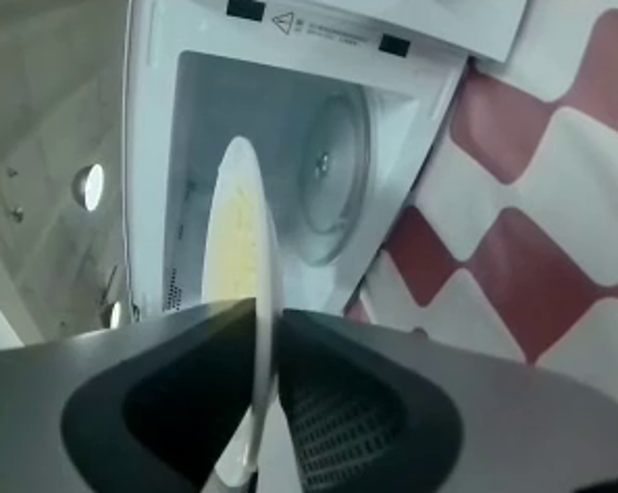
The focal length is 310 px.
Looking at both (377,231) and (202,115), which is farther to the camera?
(202,115)

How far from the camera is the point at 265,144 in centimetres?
48.1

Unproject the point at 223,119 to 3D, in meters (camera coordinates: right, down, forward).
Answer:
(-0.129, -0.187, 0.433)

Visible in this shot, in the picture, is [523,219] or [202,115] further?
[202,115]

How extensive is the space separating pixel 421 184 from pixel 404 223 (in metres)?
0.042

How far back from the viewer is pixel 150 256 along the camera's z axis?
272 mm

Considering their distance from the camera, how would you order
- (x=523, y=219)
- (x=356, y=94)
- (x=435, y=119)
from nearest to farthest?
(x=523, y=219) → (x=435, y=119) → (x=356, y=94)

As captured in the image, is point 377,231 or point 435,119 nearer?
point 435,119

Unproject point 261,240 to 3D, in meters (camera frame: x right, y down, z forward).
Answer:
(-0.018, -0.002, 0.119)

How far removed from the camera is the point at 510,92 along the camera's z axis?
184 millimetres

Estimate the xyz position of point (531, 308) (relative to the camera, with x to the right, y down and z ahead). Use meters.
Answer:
(0.138, 0.046, 0.187)

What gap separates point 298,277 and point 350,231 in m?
0.131

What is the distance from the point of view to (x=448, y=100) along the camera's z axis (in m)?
0.225

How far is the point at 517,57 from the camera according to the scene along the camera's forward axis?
0.565 feet

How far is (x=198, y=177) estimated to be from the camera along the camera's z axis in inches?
19.43

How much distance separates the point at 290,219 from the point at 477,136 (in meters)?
0.287

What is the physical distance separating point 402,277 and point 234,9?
266 mm

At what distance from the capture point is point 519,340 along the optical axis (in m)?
0.195

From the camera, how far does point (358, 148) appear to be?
0.293 m

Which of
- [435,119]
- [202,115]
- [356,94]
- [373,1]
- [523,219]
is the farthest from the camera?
[202,115]

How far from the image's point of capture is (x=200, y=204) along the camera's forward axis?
478mm

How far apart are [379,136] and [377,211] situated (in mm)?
69

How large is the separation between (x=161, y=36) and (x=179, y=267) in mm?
289
